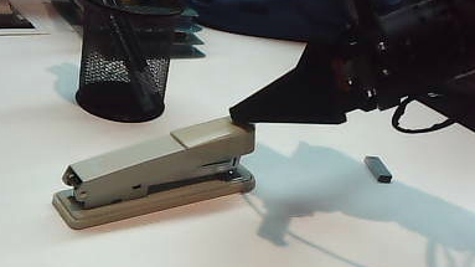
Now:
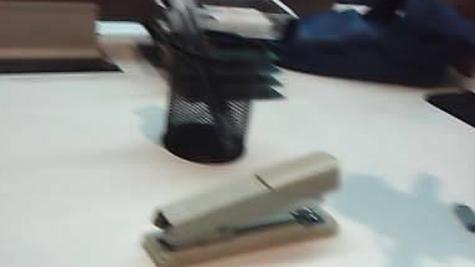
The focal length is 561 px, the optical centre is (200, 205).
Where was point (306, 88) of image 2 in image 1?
[227, 47]
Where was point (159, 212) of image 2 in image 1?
[71, 171]
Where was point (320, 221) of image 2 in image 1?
[238, 176]
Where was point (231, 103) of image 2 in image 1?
[150, 61]
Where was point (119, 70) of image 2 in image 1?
[32, 26]
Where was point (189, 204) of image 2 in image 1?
[102, 162]
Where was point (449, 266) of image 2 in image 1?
[359, 215]
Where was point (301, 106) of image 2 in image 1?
[221, 64]
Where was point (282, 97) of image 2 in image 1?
[202, 55]
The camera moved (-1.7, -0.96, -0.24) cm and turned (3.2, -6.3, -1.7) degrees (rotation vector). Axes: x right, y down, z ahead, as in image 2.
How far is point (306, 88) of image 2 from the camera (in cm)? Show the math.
In image 1: (227, 47)
Lens distortion: small
Without the rotation = (227, 47) rotated by (-3.2, 6.3, 1.7) degrees = (293, 80)
Shift in x = 293 - 306 = -13 px
Pixels from centre = 293 - 200 = 93 px
Depth = (focal length × move right - pixels from centre × move ahead) / shift = (561 × (-1.7) - 93 × (-0.24)) / (-13) = (-953.7 - (-22.32)) / (-13) = -931.38 / (-13) = 71.6 cm
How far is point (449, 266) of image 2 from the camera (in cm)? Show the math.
In image 1: (359, 215)
Lens distortion: small
Without the rotation = (359, 215) rotated by (-3.2, 6.3, 1.7) degrees = (428, 253)
Shift in x = 428 - 449 = -21 px
Pixels from centre = 428 - 200 = 228 px
Depth = (focal length × move right - pixels from centre × move ahead) / shift = (561 × (-1.7) - 228 × (-0.24)) / (-21) = (-953.7 - (-54.72)) / (-21) = -898.98 / (-21) = 42.8 cm
